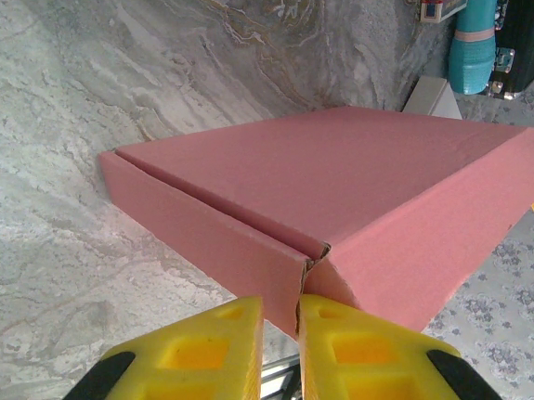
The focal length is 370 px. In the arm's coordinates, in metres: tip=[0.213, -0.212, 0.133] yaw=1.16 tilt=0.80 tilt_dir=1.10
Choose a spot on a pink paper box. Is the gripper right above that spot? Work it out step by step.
Pink paper box: pixel (366, 209)
Going straight down, the gripper lands at: (90, 168)
Error right in the picture: about 0.037 m
Error up in the picture: about 0.014 m (as if seen from straight overhead; perspective puts the point's pixel below the landing spot)
Picture right, in the arm's axes = (cos(yaw), sin(yaw)) = (cos(1.16), sin(1.16)) = (0.399, 0.917)
Picture up, in the arm's axes = (-sin(yaw), cos(yaw)) = (-0.917, 0.399)
Move = error right * picture right + error up * picture up = 0.037 * (0.399, 0.917) + 0.014 * (-0.917, 0.399) = (0.002, 0.040) m
Goal = tip + move = (0.213, -0.212) + (0.002, 0.040) = (0.215, -0.172) m
Length of the move = sqrt(0.002^2 + 0.040^2) = 0.040 m
Lined up (within 0.02 m)? 0.040 >= 0.02, so no
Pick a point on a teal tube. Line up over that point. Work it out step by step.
Teal tube: pixel (474, 43)
Going straight down, the gripper lands at: (90, 168)
Error right in the picture: about 0.376 m
Error up in the picture: about 0.021 m
Picture right, in the arm's axes = (cos(yaw), sin(yaw)) = (cos(1.16), sin(1.16)) = (0.399, 0.917)
Picture up, in the arm's axes = (-sin(yaw), cos(yaw)) = (-0.917, 0.399)
Move = error right * picture right + error up * picture up = 0.376 * (0.399, 0.917) + 0.021 * (-0.917, 0.399) = (0.131, 0.353) m
Goal = tip + move = (0.213, -0.212) + (0.131, 0.353) = (0.344, 0.141) m
Length of the move = sqrt(0.131^2 + 0.353^2) = 0.377 m
Already lined up (within 0.02 m)? 0.377 >= 0.02, so no
